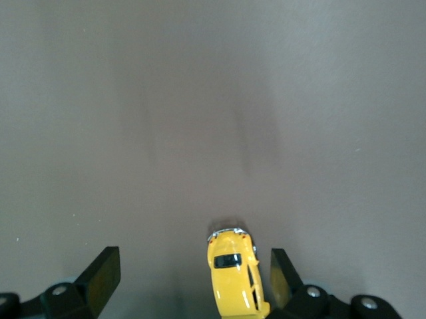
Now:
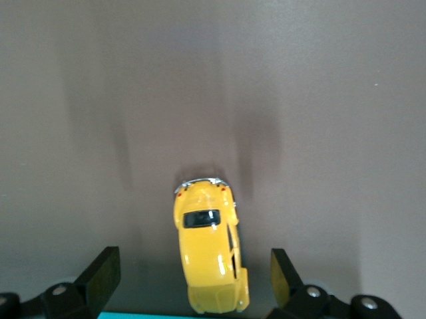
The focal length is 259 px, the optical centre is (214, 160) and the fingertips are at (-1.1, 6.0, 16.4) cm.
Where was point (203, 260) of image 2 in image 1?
[230, 295]
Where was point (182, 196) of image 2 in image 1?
[213, 243]
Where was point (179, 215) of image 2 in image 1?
[211, 258]
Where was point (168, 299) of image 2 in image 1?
out of view
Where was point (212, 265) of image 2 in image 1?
[238, 299]
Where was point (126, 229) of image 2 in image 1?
[170, 270]
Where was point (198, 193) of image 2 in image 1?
[225, 240]
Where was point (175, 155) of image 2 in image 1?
[207, 211]
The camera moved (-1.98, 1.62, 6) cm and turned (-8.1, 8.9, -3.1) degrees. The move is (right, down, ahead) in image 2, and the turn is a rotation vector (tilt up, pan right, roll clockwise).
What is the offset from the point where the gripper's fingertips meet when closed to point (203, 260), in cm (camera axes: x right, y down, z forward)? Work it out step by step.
Match in image 1: (230, 295)
Lens distortion: small
Corrected for the turn = (230, 295) rotated by (8.1, -8.9, 3.1) degrees = (184, 251)
Shift in x = 184 - 203 = -19 px
Pixels from centre = 184 - 214 = -30 px
Depth = (focal length * move right - pixels from centre * move ahead) / shift = (259 * (-1.98) - (-30) * 6) / (-19) = (-512.82 - (-180)) / (-19) = -332.82 / (-19) = 17.5 cm
Right of the camera = (x - centre x) * depth / focal length = (203 - 214) * 17.5 / 259 = -0.7 cm
Down from the camera = (y - centre y) * depth / focal length = (260 - 160) * 17.5 / 259 = 6.8 cm
Offset = (right, down, depth) - fingertips = (-0.7, 6.8, 17.5) - (-1.1, 6.0, 16.4) = (0.4, 0.8, 1.1) cm
If I closed now, would that point be between the fingertips? maybe
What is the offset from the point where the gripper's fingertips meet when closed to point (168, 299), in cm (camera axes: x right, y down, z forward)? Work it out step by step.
Match in image 1: out of view, so can't triangulate
Depth: about 21.9 cm
Right of the camera = (x - centre x) * depth / focal length = (168 - 214) * 21.9 / 259 = -3.9 cm
Down from the camera = (y - centre y) * depth / focal length = (299 - 160) * 21.9 / 259 = 11.8 cm
Offset = (right, down, depth) - fingertips = (-3.9, 11.8, 21.9) - (-1.1, 6.0, 16.4) = (-2.8, 5.8, 5.5) cm
If I closed now, would that point be between the fingertips? no
